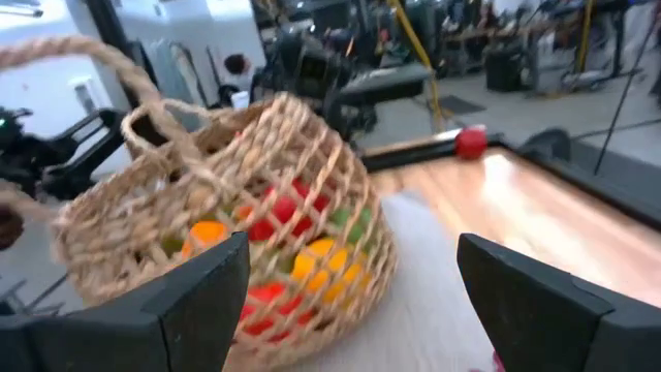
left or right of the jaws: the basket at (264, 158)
left

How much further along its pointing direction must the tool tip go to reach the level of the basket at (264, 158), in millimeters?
146

